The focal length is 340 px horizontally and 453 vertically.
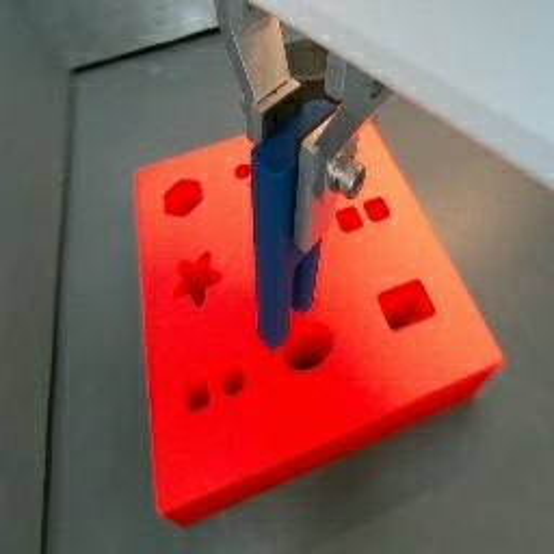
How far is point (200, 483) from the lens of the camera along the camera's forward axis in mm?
199

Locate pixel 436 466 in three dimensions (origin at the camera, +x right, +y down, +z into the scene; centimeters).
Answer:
(11.8, 10.0, 24.0)

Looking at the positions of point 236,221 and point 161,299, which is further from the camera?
point 236,221

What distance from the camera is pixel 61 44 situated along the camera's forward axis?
19.00 inches

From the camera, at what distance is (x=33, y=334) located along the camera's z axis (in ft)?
0.932

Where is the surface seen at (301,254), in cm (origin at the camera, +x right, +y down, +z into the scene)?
(1.4, -0.9, 15.5)

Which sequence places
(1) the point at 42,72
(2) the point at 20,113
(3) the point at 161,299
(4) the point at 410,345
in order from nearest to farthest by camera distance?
(4) the point at 410,345
(3) the point at 161,299
(2) the point at 20,113
(1) the point at 42,72

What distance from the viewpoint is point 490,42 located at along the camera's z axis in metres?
0.060

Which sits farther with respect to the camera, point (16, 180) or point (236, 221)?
point (16, 180)

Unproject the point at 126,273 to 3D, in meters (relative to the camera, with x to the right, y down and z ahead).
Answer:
(-0.141, -0.004, 0.331)

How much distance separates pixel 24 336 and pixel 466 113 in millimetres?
327

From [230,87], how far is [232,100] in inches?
0.87

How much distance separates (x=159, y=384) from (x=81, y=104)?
14.83 inches

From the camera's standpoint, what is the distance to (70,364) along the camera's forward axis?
0.958ft

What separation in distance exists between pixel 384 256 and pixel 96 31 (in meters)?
0.486

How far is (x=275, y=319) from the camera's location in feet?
0.557

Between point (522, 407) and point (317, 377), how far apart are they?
16.5 centimetres

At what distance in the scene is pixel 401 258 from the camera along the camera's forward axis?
0.847 ft

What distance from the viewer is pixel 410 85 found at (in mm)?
69

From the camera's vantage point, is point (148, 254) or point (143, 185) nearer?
point (148, 254)

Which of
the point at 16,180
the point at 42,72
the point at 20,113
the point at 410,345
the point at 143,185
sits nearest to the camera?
the point at 410,345

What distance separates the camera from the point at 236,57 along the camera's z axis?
0.116m

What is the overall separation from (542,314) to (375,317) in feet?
0.540
